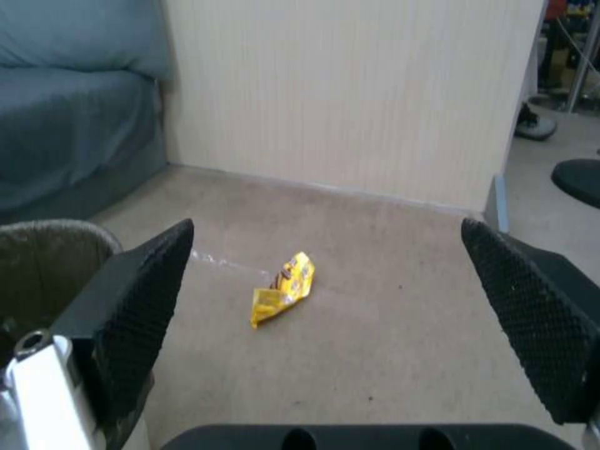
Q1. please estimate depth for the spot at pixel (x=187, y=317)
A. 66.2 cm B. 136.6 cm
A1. A. 66.2 cm

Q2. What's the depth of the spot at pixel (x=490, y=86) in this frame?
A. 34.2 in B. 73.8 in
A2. A. 34.2 in

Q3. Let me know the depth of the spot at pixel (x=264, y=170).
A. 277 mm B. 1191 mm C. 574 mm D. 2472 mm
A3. B. 1191 mm

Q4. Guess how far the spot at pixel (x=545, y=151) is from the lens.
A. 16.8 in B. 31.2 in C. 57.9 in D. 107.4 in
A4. C. 57.9 in

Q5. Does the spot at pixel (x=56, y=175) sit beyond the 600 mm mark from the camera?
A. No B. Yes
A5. B. Yes

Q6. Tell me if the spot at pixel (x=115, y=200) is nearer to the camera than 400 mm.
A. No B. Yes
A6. A. No

